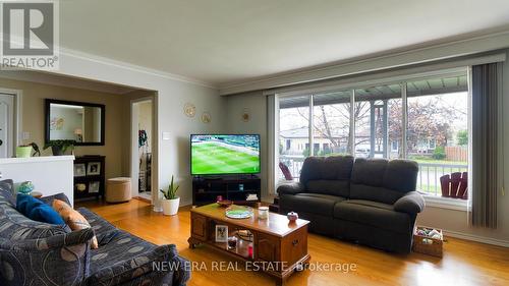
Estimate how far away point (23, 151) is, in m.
2.760
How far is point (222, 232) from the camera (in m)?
2.574
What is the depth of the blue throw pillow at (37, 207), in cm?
147.8
